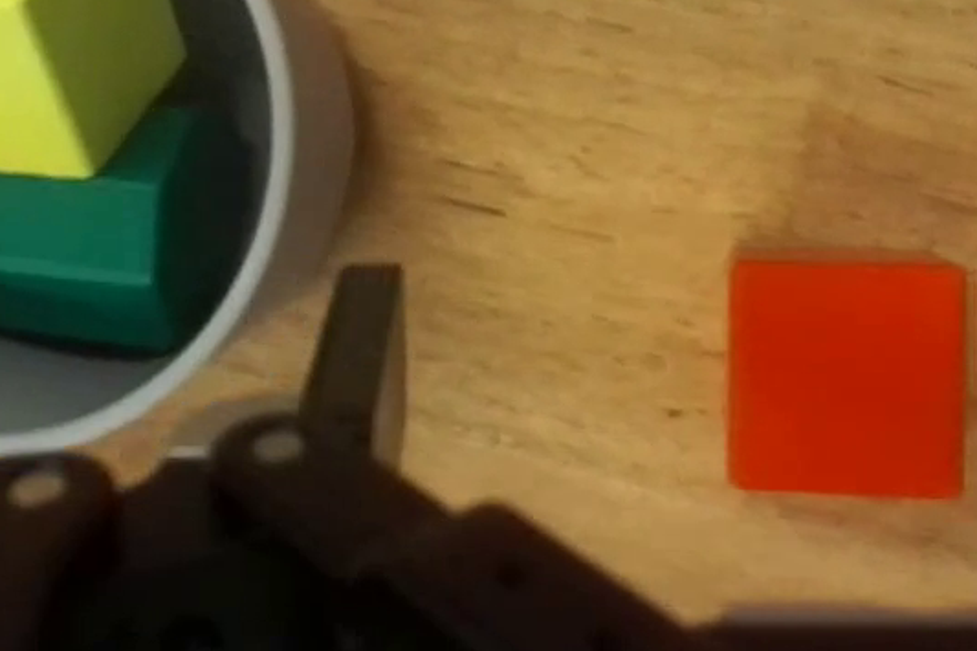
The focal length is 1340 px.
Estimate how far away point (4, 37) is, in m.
0.17
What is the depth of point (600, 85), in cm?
22.3
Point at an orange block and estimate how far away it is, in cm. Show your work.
Position in the image: (849, 323)
Opposite edges: (844, 494), (848, 256)
Apparent size = √((848 − 844)² + (494 − 256)²) = 238 px
Real size ≈ 3.4 cm
Depth = focal length × real size ÷ apparent size = 1340 × 3.4 ÷ 238 = 19.1 cm
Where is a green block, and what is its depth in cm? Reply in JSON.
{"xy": [59, 259], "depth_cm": 19.6}
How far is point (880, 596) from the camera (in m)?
0.22
